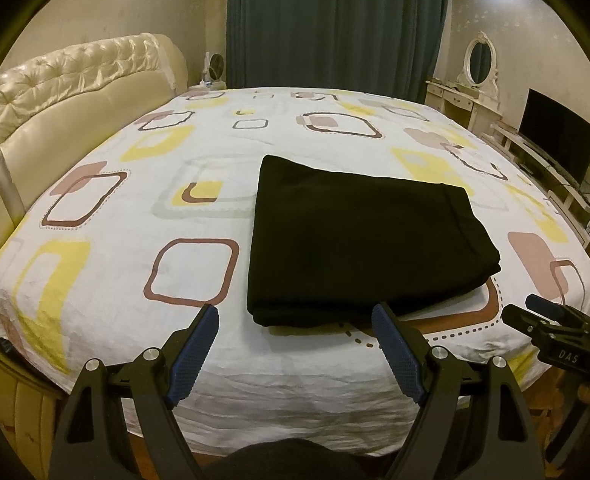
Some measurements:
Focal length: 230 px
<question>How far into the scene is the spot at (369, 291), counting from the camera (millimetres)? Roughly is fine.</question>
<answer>179mm</answer>
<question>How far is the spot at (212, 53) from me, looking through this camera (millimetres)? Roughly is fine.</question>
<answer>1803mm</answer>
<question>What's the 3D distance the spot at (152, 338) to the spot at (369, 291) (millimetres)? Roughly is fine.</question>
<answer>210mm</answer>
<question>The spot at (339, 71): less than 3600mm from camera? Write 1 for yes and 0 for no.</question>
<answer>1</answer>
